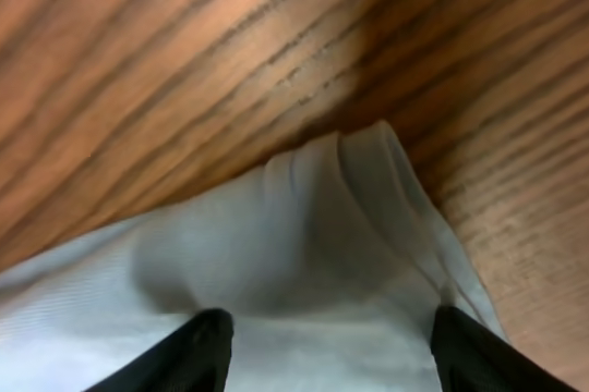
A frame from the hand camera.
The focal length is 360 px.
Query: Distance from the end of the fingers to the shirt near 313,240, please. Tell me briefly.
Result: It's 1.0 inches.
